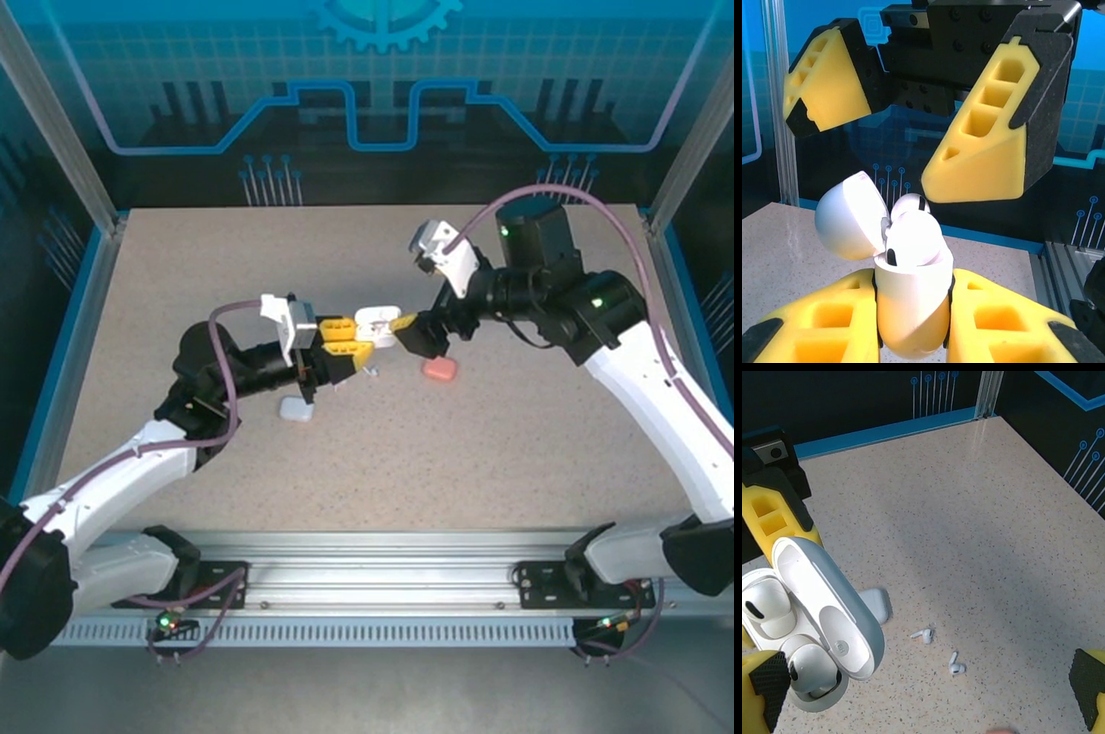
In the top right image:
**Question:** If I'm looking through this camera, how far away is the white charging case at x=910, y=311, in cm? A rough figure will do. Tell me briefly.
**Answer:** 7 centimetres from the camera.

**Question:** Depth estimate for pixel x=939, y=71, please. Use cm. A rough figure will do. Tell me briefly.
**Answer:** Maybe 17 centimetres.

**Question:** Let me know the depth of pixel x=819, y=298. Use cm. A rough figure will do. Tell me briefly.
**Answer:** I'd estimate 7 centimetres.

